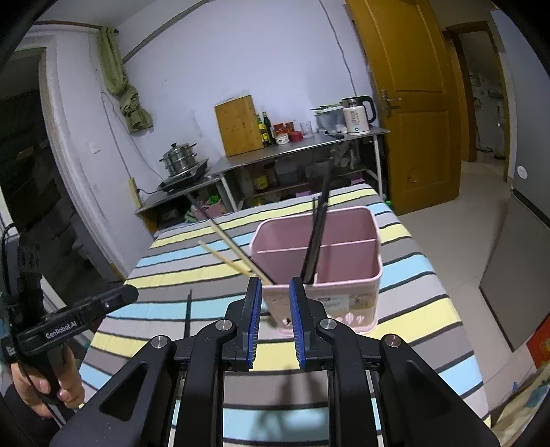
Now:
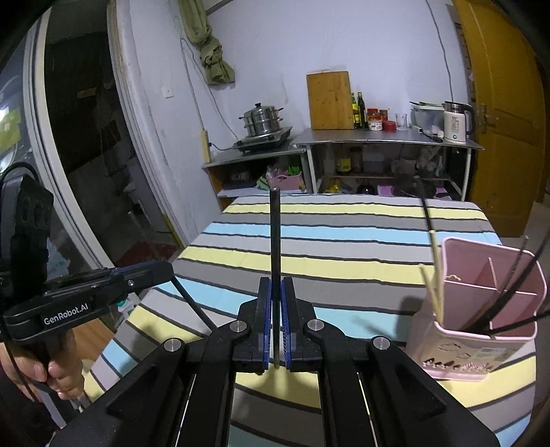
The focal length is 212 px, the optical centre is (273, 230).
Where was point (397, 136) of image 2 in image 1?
[304, 143]
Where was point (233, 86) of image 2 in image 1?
[152, 130]
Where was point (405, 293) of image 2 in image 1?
hidden
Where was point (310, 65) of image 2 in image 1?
[217, 97]
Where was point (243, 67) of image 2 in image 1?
[158, 110]
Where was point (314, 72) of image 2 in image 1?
[220, 103]
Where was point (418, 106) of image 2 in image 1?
[319, 111]
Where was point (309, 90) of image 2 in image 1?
[219, 121]
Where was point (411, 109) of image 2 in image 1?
[315, 115]
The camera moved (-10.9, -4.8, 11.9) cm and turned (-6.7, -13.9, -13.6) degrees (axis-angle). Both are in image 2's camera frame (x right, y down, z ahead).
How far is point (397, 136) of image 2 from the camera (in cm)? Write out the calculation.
Match in image 1: (304, 143)
Lens distortion: too large to triangulate
Depth by eye ≈ 97.5 cm
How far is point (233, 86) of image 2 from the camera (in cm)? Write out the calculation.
Match in image 1: (152, 130)
Lens distortion: too large to triangulate
Depth by eye ≈ 142.9 cm
